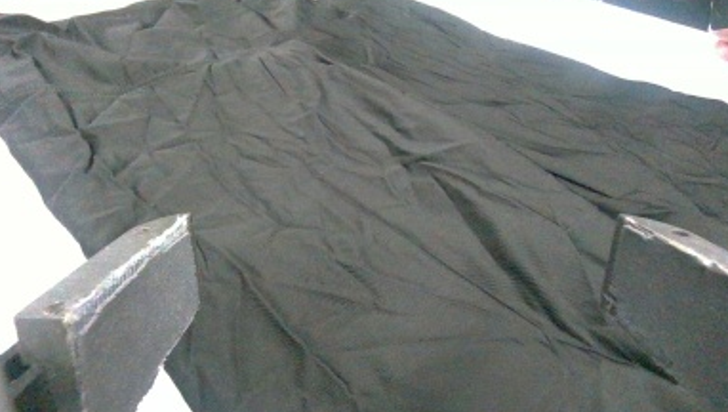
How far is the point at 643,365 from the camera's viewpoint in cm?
15.1

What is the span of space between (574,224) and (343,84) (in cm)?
15.9

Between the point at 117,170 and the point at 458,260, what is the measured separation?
162mm

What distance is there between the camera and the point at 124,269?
0.218 feet

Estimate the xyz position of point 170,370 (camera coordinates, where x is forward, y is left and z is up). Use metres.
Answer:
(0.133, 0.062, -0.053)

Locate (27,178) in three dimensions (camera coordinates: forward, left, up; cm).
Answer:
(18.5, 15.3, 1.3)

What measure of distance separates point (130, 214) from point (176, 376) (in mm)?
77

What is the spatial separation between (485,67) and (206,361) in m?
0.27

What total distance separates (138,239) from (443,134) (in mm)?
191

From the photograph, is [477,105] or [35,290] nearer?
[35,290]

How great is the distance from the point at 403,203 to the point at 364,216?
0.069 ft

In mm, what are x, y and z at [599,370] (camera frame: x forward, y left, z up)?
(149, -85, -59)

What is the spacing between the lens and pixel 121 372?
0.216 feet

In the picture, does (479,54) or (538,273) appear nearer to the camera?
(538,273)

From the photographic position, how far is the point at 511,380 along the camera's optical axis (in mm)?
143

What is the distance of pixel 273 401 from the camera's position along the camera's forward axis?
129 mm

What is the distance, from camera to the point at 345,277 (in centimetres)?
16.5

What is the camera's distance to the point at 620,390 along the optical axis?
14.4 centimetres

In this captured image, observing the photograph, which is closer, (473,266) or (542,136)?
(473,266)

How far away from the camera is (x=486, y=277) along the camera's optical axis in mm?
172

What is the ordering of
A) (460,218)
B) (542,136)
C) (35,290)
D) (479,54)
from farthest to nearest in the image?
(479,54)
(542,136)
(460,218)
(35,290)

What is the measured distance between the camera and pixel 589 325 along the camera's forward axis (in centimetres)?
16.0

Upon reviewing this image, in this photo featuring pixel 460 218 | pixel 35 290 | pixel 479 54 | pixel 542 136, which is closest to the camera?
pixel 35 290
